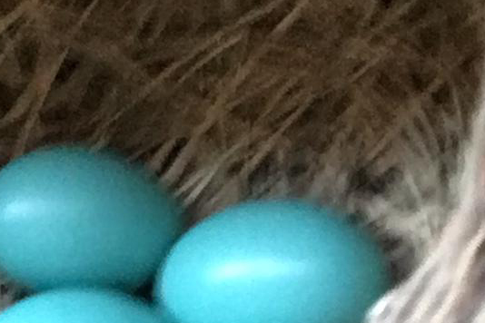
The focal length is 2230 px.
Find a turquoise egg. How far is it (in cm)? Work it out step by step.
Location: (274, 276)
Opposite edges: (159, 276), (388, 276)
Apparent span = 388 - 159 = 229 px
Actual span ≈ 2.8 cm
Distance from the camera = focal length · actual span / apparent span = 2230 · 2.8 / 229 = 27.3 cm
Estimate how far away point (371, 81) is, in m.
0.298
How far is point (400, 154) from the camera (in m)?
0.292
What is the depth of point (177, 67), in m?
0.307
